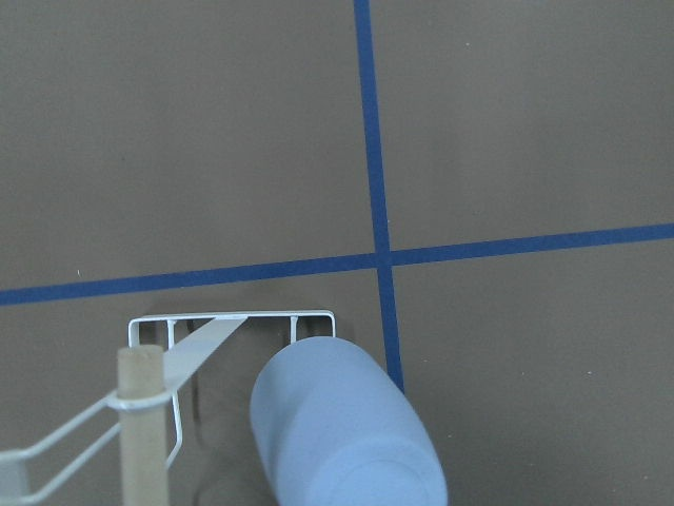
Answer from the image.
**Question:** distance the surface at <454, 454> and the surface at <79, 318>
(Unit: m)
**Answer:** About 0.265 m.

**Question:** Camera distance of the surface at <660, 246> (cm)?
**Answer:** About 32.6 cm.

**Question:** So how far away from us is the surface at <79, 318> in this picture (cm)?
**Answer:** About 32.3 cm.

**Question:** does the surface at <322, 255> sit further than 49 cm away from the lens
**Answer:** No.

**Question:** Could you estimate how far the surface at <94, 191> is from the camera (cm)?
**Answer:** About 32.1 cm.

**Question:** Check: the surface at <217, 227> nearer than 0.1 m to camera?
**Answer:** No.

